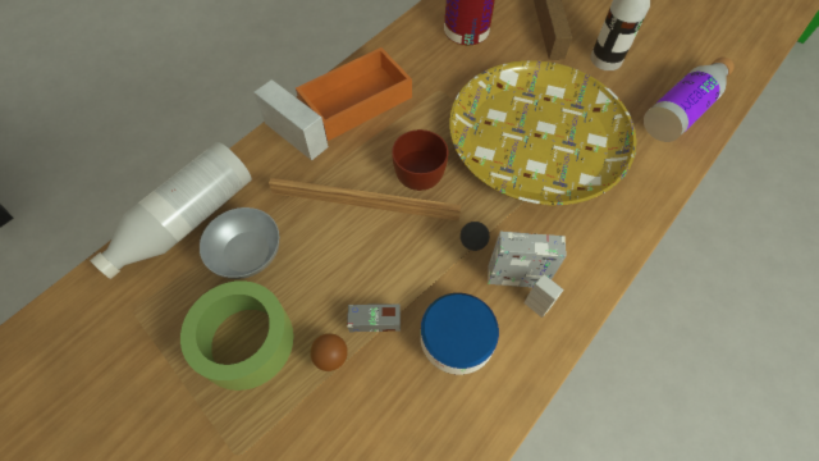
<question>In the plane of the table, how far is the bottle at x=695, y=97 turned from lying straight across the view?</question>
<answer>44 deg.</answer>
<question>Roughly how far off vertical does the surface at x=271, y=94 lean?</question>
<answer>89 deg.</answer>
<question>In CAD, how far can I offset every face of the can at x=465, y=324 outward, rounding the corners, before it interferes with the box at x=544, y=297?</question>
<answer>4.8 cm.</answer>
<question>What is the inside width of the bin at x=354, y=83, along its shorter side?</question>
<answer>6.9 cm.</answer>
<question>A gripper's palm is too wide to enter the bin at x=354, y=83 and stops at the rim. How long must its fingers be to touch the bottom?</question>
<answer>3.1 cm.</answer>
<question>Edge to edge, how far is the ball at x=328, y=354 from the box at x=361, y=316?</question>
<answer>1.4 cm.</answer>
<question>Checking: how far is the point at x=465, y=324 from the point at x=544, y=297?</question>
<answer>9.1 cm.</answer>
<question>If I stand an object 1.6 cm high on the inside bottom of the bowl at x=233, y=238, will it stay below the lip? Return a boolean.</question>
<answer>True</answer>
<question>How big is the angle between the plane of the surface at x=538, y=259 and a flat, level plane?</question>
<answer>88 deg.</answer>
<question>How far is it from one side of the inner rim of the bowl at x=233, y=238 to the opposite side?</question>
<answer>9.0 cm.</answer>
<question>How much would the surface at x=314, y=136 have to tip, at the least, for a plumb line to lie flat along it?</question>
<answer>0 deg.</answer>
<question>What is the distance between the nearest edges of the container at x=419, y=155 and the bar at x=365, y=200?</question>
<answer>2.4 cm.</answer>
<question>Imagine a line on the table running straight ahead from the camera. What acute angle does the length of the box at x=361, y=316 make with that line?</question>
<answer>88 deg.</answer>
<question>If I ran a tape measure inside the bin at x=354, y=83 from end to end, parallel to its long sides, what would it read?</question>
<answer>13.5 cm.</answer>
